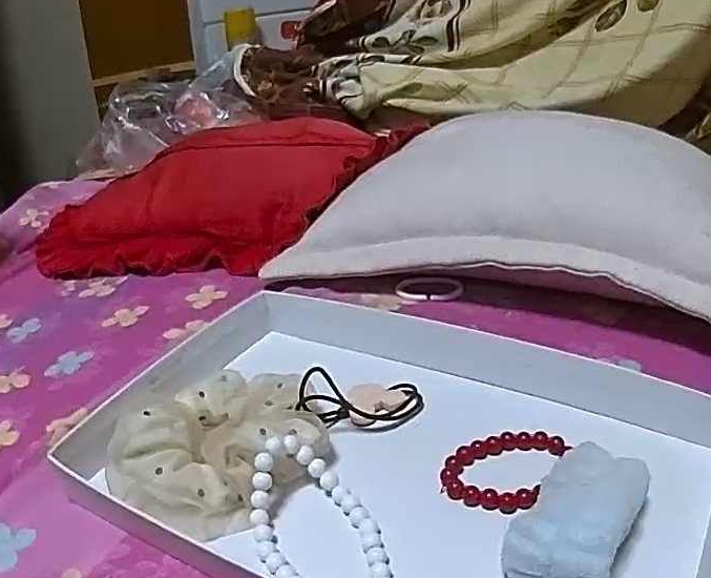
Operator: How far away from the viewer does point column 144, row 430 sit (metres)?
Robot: 0.327 metres
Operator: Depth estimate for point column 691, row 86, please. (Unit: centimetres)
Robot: 82.6 centimetres
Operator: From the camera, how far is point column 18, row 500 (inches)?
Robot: 13.3 inches
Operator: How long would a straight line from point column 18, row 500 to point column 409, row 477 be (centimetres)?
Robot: 23.5 centimetres
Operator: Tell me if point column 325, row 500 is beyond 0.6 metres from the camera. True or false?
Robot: false
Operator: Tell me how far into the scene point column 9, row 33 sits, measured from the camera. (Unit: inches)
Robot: 61.0 inches
